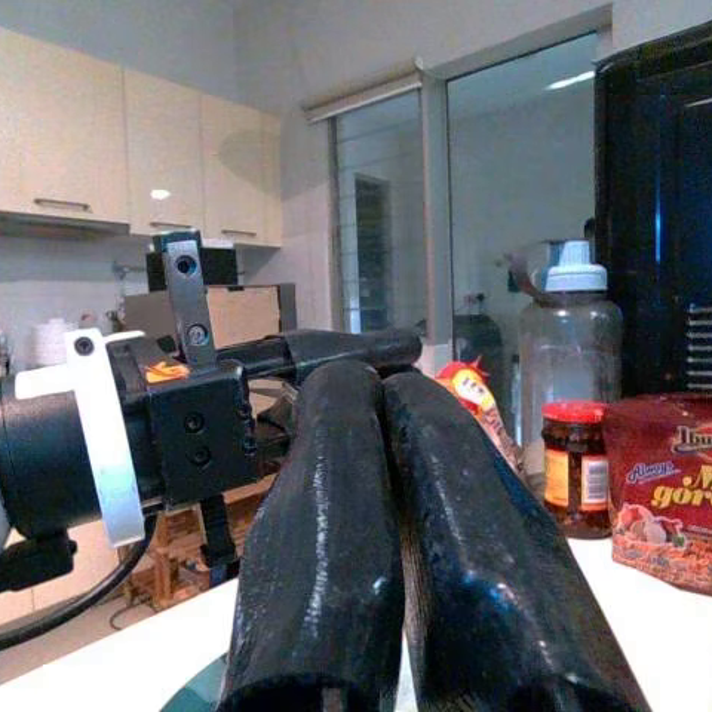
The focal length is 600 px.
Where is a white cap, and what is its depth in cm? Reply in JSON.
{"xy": [573, 275], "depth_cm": 54.3}
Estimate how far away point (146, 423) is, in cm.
16.4
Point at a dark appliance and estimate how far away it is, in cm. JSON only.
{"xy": [699, 126], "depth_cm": 54.7}
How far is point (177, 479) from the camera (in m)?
0.16
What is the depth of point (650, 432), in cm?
40.1
